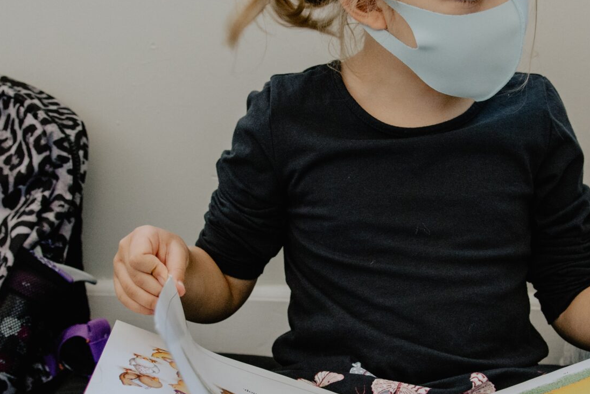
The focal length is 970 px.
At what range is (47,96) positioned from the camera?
1.34m

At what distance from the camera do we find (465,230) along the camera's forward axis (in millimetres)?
901

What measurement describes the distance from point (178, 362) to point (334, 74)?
439 millimetres

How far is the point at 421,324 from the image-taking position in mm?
879

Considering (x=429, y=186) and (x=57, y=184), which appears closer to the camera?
(x=429, y=186)

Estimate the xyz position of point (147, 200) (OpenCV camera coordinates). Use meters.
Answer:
(-0.21, 0.01, 1.39)

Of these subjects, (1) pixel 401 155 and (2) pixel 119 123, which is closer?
(1) pixel 401 155

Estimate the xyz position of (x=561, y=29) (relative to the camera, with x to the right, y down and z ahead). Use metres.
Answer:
(0.34, -0.21, 1.23)

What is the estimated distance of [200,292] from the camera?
90 centimetres

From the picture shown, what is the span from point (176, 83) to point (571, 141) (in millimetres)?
606

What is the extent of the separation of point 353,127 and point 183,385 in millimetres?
310

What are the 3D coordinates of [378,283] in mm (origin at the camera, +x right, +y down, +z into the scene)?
(78, 80, 900)

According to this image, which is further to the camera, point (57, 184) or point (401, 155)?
point (57, 184)

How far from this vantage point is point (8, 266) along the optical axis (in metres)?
1.21

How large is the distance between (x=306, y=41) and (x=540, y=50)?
11.9 inches

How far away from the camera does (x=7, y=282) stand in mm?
1212

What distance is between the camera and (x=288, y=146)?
0.93 m

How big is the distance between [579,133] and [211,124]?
494 millimetres

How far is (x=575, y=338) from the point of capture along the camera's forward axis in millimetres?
917

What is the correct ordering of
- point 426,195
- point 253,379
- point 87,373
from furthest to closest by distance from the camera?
1. point 87,373
2. point 426,195
3. point 253,379

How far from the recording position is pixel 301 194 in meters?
0.93

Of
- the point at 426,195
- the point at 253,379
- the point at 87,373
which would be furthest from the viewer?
the point at 87,373

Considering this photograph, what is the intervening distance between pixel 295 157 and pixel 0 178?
1.74 ft
